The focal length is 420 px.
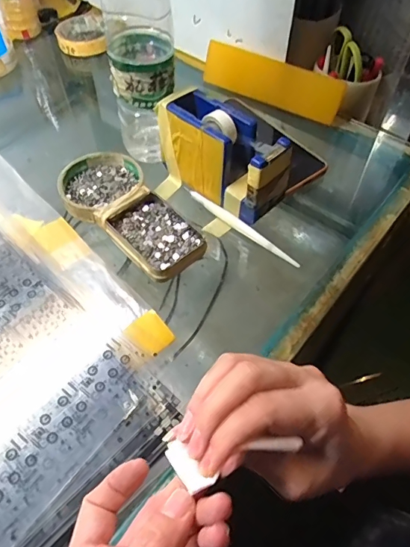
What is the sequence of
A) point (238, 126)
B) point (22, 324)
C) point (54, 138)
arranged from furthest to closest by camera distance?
point (54, 138)
point (238, 126)
point (22, 324)

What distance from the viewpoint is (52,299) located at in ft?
1.140

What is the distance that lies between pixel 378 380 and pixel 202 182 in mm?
953

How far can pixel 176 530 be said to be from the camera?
19.4 centimetres

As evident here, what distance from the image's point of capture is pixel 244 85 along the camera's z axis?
538 millimetres

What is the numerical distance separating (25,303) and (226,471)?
8.76 inches

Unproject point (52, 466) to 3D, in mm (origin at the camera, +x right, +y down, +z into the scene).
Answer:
(-100, 127, 277)

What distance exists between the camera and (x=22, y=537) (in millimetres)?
257

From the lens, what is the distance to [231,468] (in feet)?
0.672

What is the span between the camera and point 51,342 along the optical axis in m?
0.325

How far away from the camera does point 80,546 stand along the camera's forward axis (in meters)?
0.215

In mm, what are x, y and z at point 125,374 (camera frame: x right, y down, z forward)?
(-58, 75, 312)

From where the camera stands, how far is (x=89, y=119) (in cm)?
89.8

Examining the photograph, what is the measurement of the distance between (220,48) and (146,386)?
1.459 feet

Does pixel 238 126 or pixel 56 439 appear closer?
pixel 56 439

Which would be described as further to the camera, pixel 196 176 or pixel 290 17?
pixel 290 17

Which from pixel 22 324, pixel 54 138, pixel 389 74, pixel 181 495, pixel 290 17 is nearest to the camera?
pixel 181 495

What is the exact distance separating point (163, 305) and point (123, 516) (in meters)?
0.319

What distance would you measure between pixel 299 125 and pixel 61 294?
15.12 inches

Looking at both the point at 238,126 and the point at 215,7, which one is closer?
the point at 238,126

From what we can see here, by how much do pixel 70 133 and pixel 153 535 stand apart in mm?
801

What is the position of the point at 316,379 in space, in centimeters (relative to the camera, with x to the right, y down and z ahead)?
(6.2, 5.9, 23.3)

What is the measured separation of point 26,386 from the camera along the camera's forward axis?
0.305 meters
